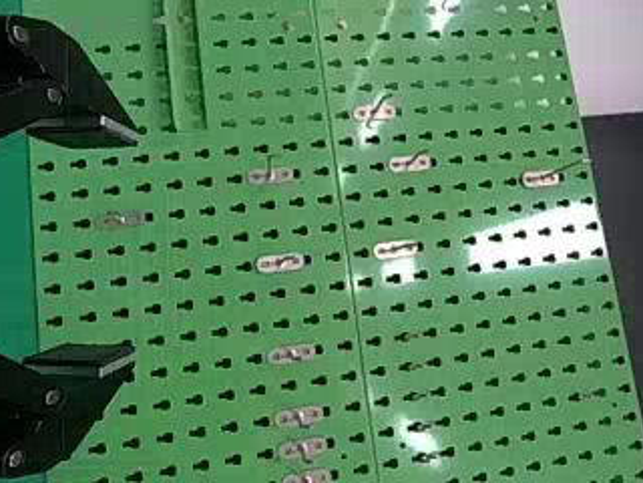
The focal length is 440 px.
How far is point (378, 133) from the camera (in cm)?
76.9
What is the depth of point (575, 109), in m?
0.826
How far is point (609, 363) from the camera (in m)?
0.764
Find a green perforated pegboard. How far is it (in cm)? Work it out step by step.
Pixel: (447, 300)
Edges: (37, 241), (603, 241)
Size in the image = 603 - 37 = 566 px
Physical size ≈ 97.5 cm
Depth = focal length * physical size / size in the image = 440 * 97.5 / 566 = 75.8 cm
